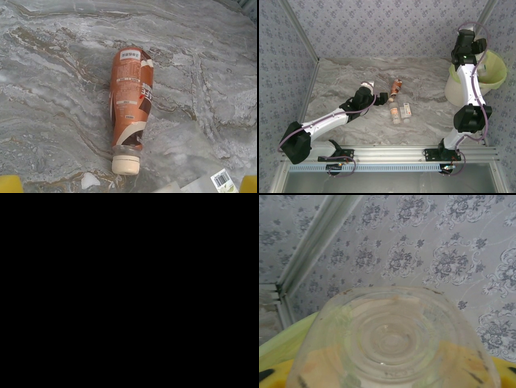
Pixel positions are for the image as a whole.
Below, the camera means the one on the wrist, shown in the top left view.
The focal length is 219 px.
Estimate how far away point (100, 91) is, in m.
0.321
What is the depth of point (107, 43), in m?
0.377
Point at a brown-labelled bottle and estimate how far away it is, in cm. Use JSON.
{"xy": [129, 105], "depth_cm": 26.4}
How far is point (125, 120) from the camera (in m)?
0.261
